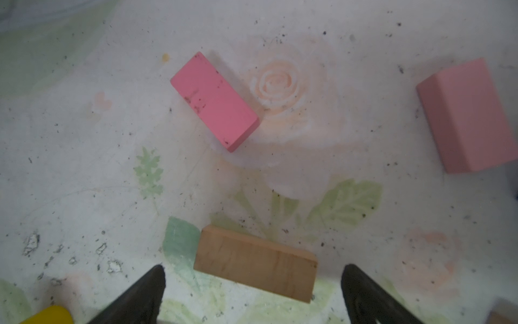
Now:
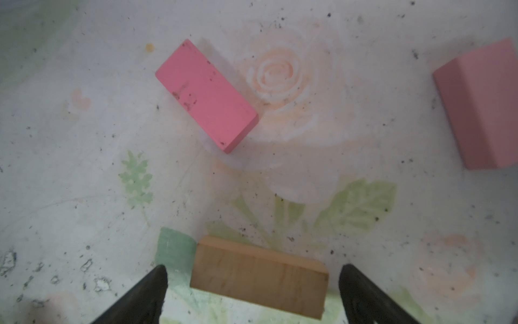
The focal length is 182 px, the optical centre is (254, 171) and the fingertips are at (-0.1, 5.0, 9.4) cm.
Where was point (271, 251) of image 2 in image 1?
[267, 241]
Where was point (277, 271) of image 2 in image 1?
[271, 258]
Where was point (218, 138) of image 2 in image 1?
[223, 138]
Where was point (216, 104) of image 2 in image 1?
[222, 108]
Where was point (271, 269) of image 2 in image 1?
[266, 255]
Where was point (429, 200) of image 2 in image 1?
[412, 200]
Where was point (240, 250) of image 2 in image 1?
[239, 238]
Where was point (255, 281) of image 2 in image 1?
[251, 266]
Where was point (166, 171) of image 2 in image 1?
[176, 166]
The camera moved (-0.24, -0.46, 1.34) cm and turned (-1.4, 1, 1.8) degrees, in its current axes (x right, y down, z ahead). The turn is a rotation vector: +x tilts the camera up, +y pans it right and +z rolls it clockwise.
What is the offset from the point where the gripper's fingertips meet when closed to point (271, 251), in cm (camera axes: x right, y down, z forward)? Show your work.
In image 1: (267, 241)
Lens distortion: small
Without the rotation = (267, 241) rotated by (1.4, -1, -1.8) degrees = (266, 235)
Shift in y = 235 - 251 = -16 px
Pixels from centre = 235 - 171 = 64 px
Depth = (focal length * move down - pixels from centre * move ahead) / shift = (182 * (-0.46) - 64 * 1.34) / (-16) = (-83.72 - 85.76) / (-16) = -169.48 / (-16) = 10.6 cm
Right of the camera ~ 1.0 cm
Down from the camera ~ 4.4 cm
Offset = (right, down, depth) - fingertips = (1.0, 4.4, 10.6) - (-0.1, 5.0, 9.4) = (1.1, -0.6, 1.2) cm
Would the fingertips close on that exact spot? maybe
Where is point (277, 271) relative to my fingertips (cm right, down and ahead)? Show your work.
In image 1: (271, 258)
Lens distortion: small
Without the rotation = (271, 258) rotated by (1.4, -1, -1.8) degrees = (270, 252)
Shift in y = 252 - 271 = -19 px
Pixels from centre = 252 - 171 = 81 px
Depth = (focal length * move down - pixels from centre * move ahead) / shift = (182 * (-0.46) - 81 * 1.34) / (-19) = (-83.72 - 108.54) / (-19) = -192.26 / (-19) = 10.1 cm
Right of the camera ~ 1.3 cm
Down from the camera ~ 5.2 cm
Offset = (right, down, depth) - fingertips = (1.3, 5.2, 10.1) - (-0.1, 5.0, 9.4) = (1.4, 0.2, 0.7) cm
Would the fingertips close on that exact spot? maybe
